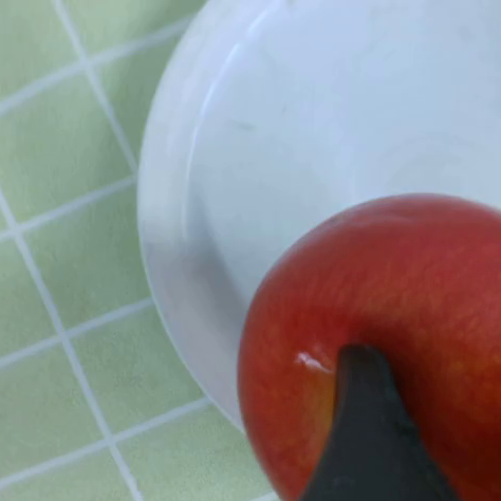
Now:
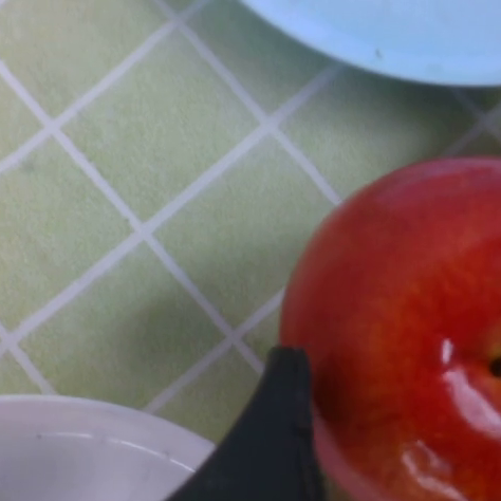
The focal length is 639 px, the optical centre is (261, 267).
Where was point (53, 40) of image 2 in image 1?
out of view
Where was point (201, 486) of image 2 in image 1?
on the gripper
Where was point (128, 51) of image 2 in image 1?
out of view
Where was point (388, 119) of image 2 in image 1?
out of view
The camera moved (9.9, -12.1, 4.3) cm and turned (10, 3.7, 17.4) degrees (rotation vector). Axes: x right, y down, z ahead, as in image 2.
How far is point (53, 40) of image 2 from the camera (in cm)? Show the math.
Match in image 1: out of view, so can't triangulate
Depth by eye ~ 18.3 cm
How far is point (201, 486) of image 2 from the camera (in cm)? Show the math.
Match in image 1: it moves with the camera, so can't triangulate
Depth by eye ~ 7.0 cm
